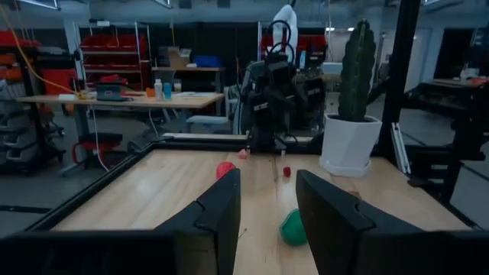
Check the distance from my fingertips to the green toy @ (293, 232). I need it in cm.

Distance is 30.6 cm.

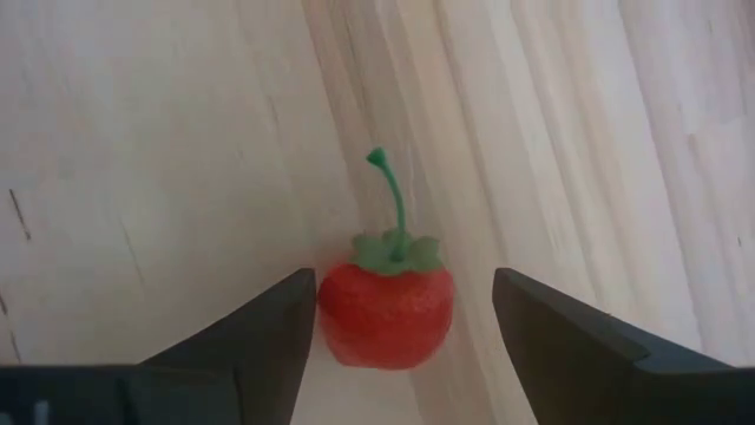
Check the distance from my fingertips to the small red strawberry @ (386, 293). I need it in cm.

Distance is 0.9 cm.

